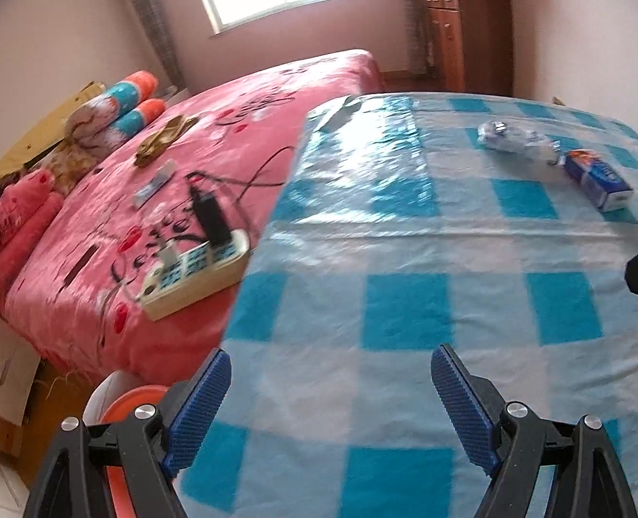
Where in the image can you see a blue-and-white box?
[599, 184]

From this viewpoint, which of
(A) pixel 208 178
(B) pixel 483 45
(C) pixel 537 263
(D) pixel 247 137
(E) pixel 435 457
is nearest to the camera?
(E) pixel 435 457

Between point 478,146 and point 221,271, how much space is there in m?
0.335

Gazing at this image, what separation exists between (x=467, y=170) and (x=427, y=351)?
18.6 centimetres

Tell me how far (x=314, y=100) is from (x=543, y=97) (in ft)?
3.487

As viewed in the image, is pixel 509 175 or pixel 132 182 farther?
pixel 132 182

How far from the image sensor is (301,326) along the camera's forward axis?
183mm

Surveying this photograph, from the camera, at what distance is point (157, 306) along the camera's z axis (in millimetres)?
341

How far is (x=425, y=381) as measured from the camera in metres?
0.143

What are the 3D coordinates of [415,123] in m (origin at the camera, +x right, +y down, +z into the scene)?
(0.119, -0.171, 0.329)

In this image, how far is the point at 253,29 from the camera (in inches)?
78.96

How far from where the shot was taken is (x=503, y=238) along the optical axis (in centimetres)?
19.0

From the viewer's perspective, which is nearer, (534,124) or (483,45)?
(534,124)

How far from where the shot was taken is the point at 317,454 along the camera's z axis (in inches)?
5.09

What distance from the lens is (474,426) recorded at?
6.7 cm

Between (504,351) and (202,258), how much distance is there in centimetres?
35.4

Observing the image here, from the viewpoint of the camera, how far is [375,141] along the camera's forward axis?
1.028 feet

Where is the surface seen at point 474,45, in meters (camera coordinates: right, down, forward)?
(0.780, -1.116, 1.062)
